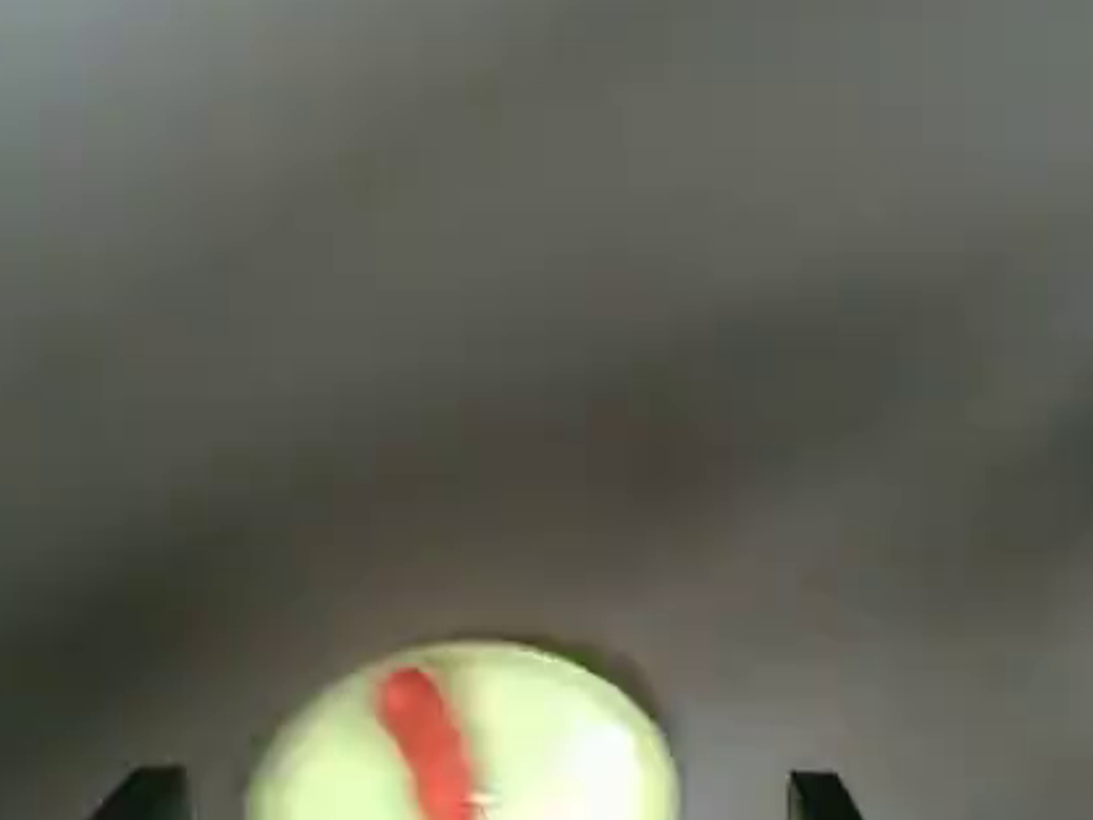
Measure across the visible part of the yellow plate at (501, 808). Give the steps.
Physical span ≈ 19.1 cm
Opposite edges: (248, 808), (676, 808)
Apparent span = 676 − 248 = 428 px
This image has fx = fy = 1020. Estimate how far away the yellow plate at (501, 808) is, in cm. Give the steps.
Depth = focal length × physical span / apparent span = 1020 × 19.1 / 428 = 45.5 cm
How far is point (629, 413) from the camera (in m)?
0.400
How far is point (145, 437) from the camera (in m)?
0.377
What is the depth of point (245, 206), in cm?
35.2
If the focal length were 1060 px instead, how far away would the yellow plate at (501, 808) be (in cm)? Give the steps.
Depth = focal length × physical span / apparent span = 1060 × 19.1 / 428 = 47.3 cm
